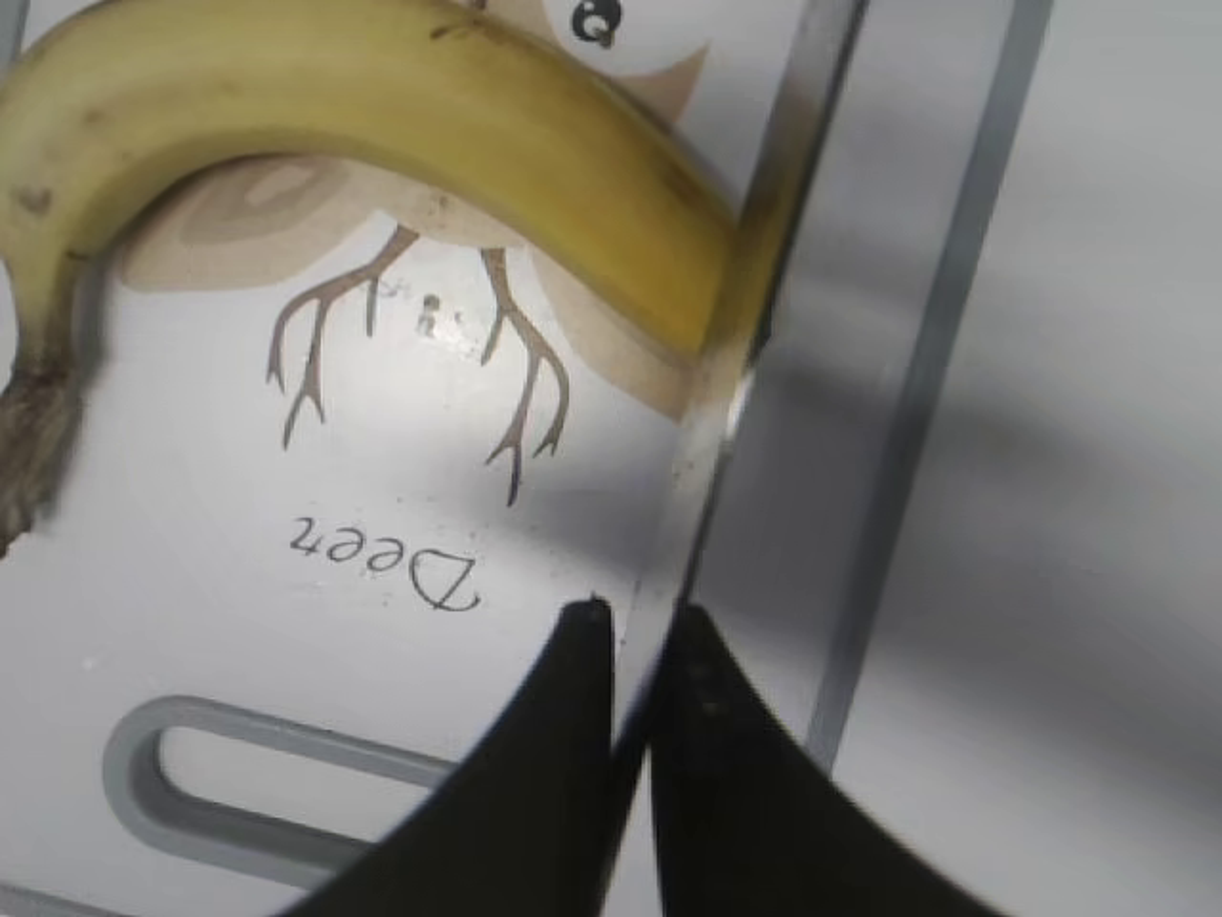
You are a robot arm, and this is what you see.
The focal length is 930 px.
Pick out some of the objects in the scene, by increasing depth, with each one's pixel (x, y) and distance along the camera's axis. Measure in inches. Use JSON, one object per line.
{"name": "yellow banana", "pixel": [123, 102], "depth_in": 7.1}
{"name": "white cutting board", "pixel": [371, 575], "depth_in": 8.7}
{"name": "white cutting board", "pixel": [1037, 707], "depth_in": 9.0}

